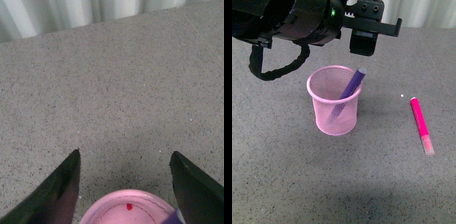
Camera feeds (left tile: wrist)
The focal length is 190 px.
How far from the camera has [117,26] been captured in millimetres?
437

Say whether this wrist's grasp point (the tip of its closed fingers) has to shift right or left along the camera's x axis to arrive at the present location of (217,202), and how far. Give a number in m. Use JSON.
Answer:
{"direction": "right", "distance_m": 0.032}

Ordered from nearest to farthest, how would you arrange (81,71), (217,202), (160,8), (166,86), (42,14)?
(217,202)
(166,86)
(81,71)
(42,14)
(160,8)

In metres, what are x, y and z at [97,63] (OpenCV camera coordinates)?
(-0.029, -0.097, 0.371)

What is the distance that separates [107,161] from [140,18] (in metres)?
0.357

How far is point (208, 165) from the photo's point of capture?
25.4 cm

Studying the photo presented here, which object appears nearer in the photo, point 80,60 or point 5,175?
point 5,175

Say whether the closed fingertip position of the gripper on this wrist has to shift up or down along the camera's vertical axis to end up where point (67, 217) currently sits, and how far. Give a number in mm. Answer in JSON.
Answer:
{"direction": "down", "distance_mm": 26}

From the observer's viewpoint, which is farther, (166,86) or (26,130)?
(166,86)

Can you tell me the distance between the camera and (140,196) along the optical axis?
158 millimetres

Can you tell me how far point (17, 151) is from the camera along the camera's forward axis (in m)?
0.271

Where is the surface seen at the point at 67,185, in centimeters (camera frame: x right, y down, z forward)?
(-1.9, 3.1, 7.8)

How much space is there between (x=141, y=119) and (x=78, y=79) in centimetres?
14.0

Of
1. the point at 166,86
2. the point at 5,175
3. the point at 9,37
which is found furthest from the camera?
the point at 9,37

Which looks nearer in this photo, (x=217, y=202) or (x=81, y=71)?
(x=217, y=202)

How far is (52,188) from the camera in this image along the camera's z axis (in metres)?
0.067

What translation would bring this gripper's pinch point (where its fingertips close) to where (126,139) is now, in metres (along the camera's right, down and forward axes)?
(0.015, 0.018, 0.178)

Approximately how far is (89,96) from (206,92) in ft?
0.661

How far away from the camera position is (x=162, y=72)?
0.352 m

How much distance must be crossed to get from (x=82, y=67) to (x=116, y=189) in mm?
236

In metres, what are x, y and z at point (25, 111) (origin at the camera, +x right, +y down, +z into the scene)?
(-0.147, -0.001, 0.310)

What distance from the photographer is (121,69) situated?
0.361m

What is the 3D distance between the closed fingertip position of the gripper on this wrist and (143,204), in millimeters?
97

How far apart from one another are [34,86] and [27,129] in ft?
0.291

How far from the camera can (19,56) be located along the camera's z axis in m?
0.387

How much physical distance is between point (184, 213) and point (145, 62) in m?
0.320

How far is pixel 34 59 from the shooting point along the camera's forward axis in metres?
0.380
